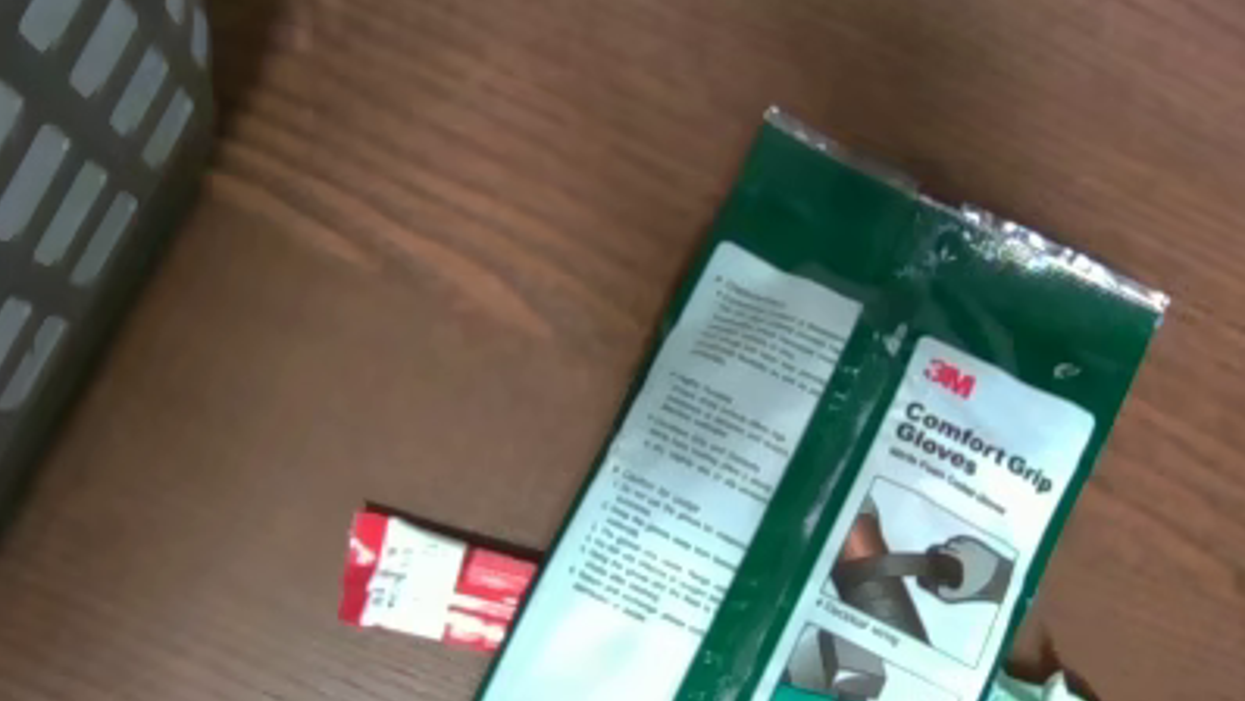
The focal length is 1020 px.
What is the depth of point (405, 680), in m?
0.304
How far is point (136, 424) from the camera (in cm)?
30.4
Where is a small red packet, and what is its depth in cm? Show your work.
Position in the image: (439, 583)
Edge pixels: (345, 561), (513, 609)
Size in the image = √((513 - 345)² + (609 - 561)²) = 175 px
Actual size ≈ 5.2 cm
Distance = focal length × actual size / size in the image = 1020 × 5.2 / 175 = 30.3 cm
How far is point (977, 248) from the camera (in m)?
0.318
